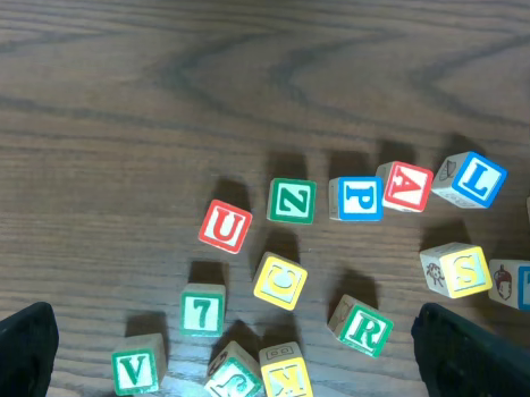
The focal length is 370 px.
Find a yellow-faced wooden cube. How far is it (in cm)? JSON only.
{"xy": [280, 277], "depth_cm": 25.4}
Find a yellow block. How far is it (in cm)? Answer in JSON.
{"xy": [464, 267], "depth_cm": 25.1}
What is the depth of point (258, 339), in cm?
28.2
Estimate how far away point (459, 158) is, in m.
0.262
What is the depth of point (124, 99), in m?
0.292
